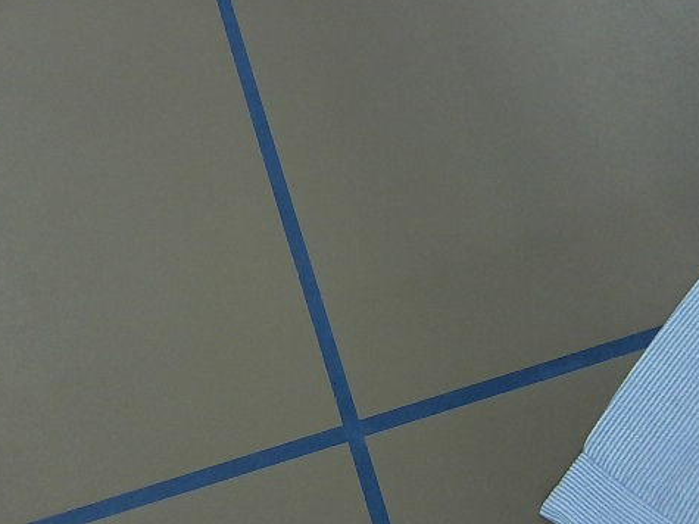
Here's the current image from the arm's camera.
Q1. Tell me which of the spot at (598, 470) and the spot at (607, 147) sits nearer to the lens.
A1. The spot at (598, 470)

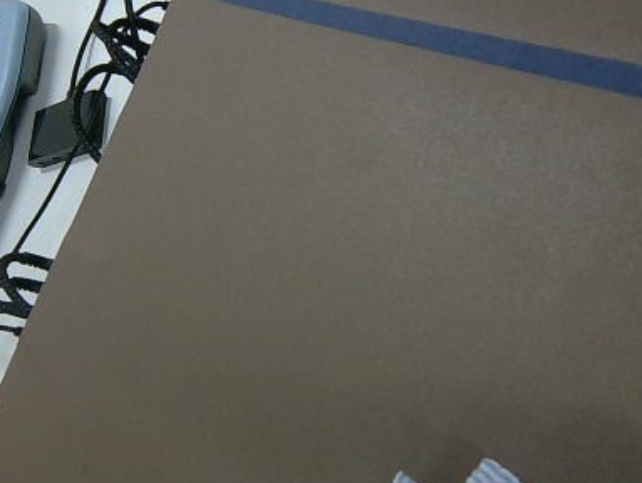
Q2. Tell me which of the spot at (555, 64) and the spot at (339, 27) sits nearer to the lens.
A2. The spot at (555, 64)

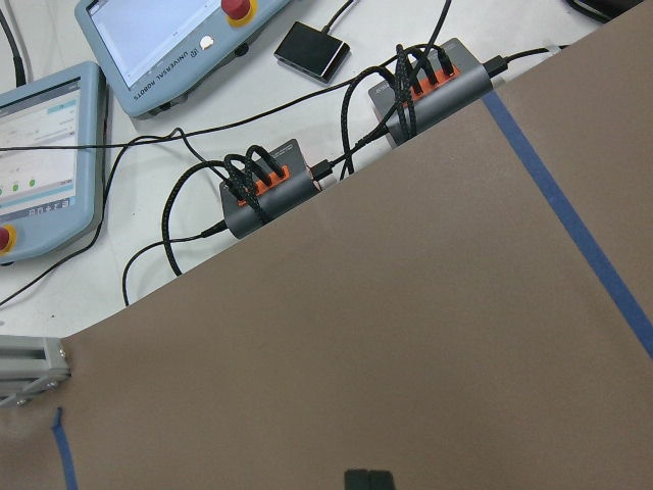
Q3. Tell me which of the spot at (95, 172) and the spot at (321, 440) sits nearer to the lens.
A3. The spot at (321, 440)

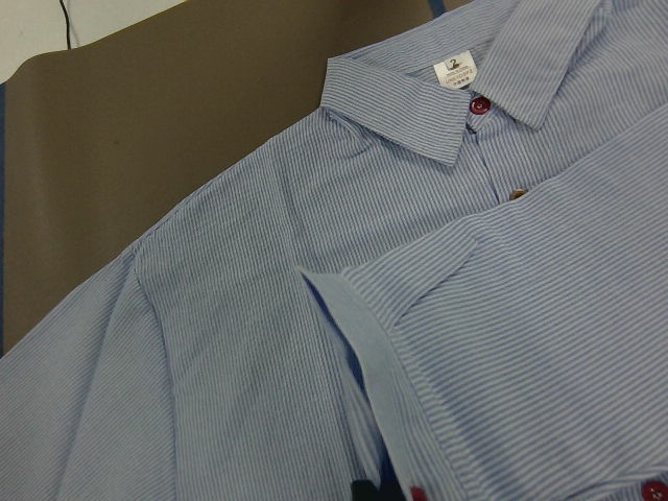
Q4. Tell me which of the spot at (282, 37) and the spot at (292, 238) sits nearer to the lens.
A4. The spot at (292, 238)

